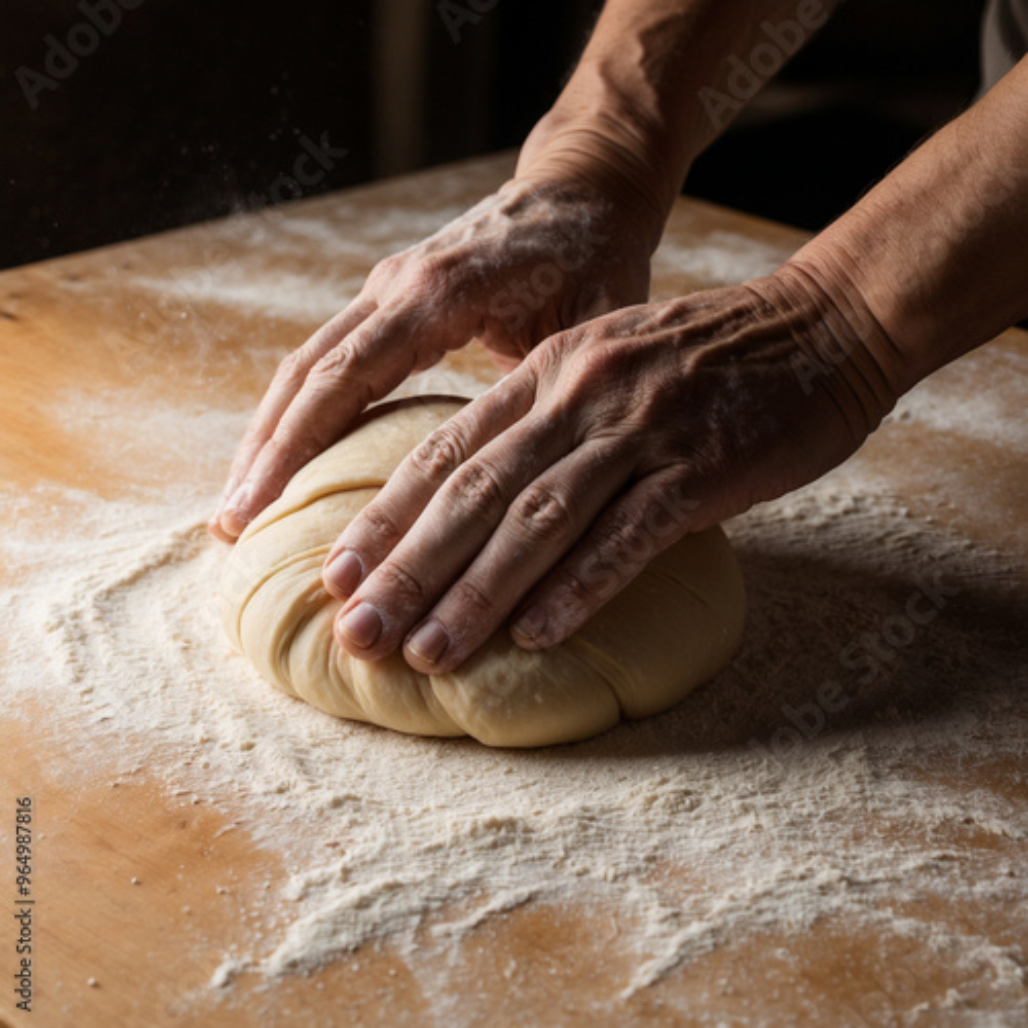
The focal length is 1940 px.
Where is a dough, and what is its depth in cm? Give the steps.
Position in the image: (502, 673)
Edge pixels: (227, 570), (720, 665)
Apparent size = √((720 - 227)² + (665 - 570)²) = 502 px
True size ≈ 17.5 cm
Distance = focal length × true size / apparent size = 1940 × 17.5 / 502 = 67.6 cm
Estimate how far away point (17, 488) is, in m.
0.801
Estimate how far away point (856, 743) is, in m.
0.671
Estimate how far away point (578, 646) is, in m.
0.664
